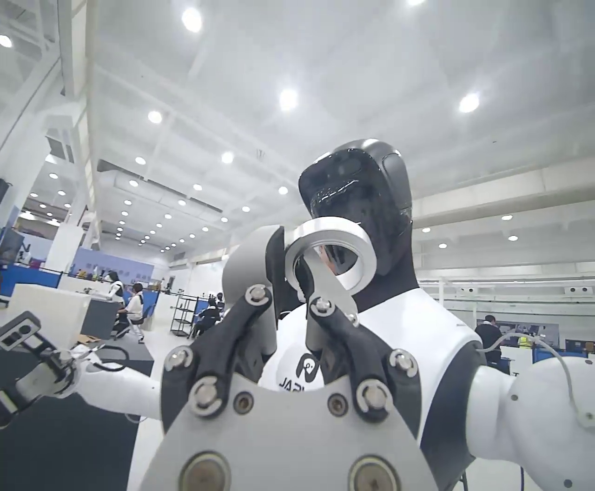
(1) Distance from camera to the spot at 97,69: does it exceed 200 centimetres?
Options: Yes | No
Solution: Yes
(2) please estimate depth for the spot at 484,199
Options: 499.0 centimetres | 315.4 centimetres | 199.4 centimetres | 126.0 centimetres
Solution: 499.0 centimetres
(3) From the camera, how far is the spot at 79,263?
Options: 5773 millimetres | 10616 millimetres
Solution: 5773 millimetres
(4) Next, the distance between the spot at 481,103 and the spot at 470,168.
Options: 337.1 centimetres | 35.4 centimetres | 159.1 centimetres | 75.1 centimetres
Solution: 159.1 centimetres
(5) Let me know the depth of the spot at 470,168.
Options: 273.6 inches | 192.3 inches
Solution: 192.3 inches
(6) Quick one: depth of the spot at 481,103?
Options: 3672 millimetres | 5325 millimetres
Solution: 3672 millimetres
